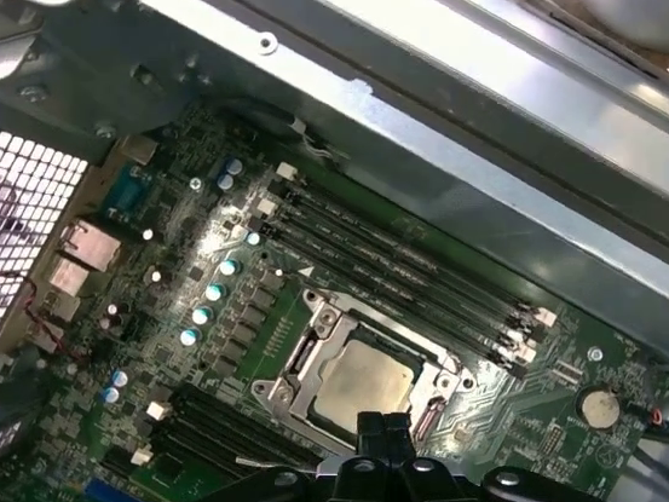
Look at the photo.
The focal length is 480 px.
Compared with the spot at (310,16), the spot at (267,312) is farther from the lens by one hundred fifty-one millimetres.
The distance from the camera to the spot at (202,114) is two hundred fifty-four millimetres.
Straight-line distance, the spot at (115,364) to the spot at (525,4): three hundred five millimetres.
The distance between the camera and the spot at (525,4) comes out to two hundred seventy-two millimetres.
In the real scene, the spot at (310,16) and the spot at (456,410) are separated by two hundred thirteen millimetres, point to point.
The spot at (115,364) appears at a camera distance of two hundred fifty-five millimetres.
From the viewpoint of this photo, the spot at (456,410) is two hundred fifty-one millimetres away.
